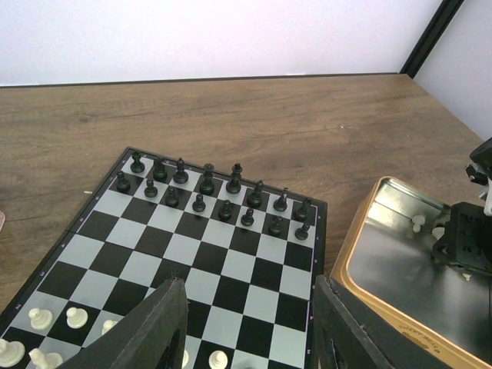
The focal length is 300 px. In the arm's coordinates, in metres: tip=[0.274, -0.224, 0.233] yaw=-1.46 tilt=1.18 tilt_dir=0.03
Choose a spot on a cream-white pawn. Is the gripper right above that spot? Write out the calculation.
Cream-white pawn: pixel (78, 317)
Where the gripper would land: below the picture
Error right in the picture ≈ -0.114 m
Error up in the picture ≈ 0.051 m
Picture right, in the arm's axes = (cos(yaw), sin(yaw)) = (cos(-1.46), sin(-1.46)) = (0.111, -0.994)
Picture up, in the arm's axes = (-sin(yaw), cos(yaw)) = (0.994, 0.111)
Move = error right × picture right + error up × picture up = -0.114 × (0.111, -0.994) + 0.051 × (0.994, 0.111) = (0.038, 0.119) m
Target = tip + move = (0.274, -0.224) + (0.038, 0.119) = (0.312, -0.105) m
Length of the move = √(0.038² + 0.119²) = 0.125 m
Lined up (within 0.02 m)? 0.125 ≥ 0.02, so no
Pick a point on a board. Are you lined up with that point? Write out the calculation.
Board: pixel (248, 277)
Where the gripper would land: below the picture
Error right in the picture ≈ 0.036 m
Error up in the picture ≈ 0.104 m
Picture right, in the arm's axes = (cos(yaw), sin(yaw)) = (cos(-1.46), sin(-1.46)) = (0.111, -0.994)
Picture up, in the arm's axes = (-sin(yaw), cos(yaw)) = (0.994, 0.111)
Move = error right × picture right + error up × picture up = 0.036 × (0.111, -0.994) + 0.104 × (0.994, 0.111) = (0.107, -0.024) m
Target = tip + move = (0.274, -0.224) + (0.107, -0.024) = (0.381, -0.248) m
Length of the move = √(0.107² + (-0.024)²) = 0.110 m
Lined up (within 0.02 m)? 0.110 ≥ 0.02, so no
